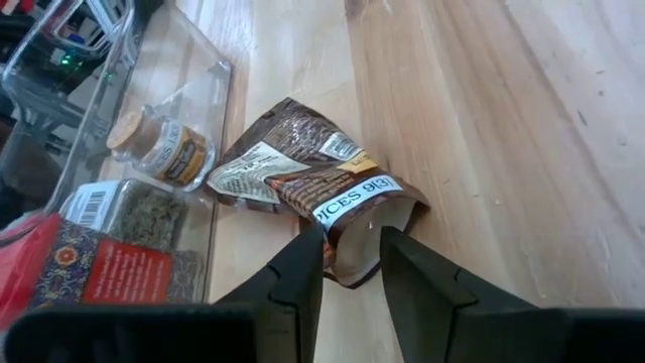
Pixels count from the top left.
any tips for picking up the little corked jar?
Grip it gently around its glass body, since it could break and the cork might come loose if pulled.

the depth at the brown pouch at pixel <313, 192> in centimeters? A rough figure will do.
13 cm

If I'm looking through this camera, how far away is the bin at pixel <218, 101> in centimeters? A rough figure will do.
26 cm

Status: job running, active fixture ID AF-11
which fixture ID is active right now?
Fixture AF-11

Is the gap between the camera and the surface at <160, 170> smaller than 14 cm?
no

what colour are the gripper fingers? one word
Black

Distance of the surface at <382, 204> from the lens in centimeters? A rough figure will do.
12 cm

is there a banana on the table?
No, there's no banana in view.

